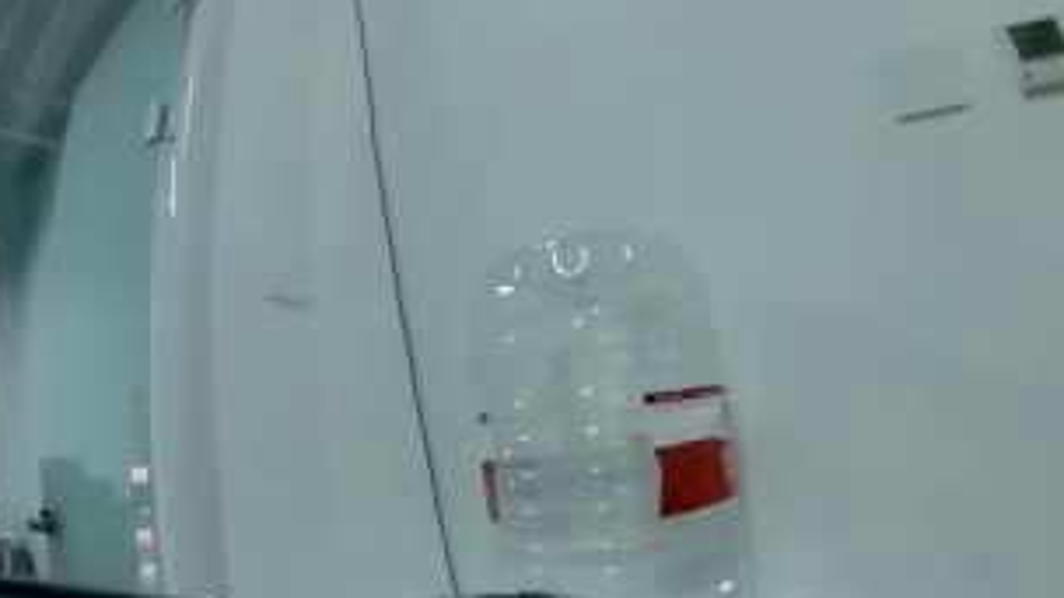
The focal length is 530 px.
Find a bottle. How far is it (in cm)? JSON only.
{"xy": [600, 421], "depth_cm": 42.7}
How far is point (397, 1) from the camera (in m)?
0.97
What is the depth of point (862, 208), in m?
0.54
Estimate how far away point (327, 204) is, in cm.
99.6
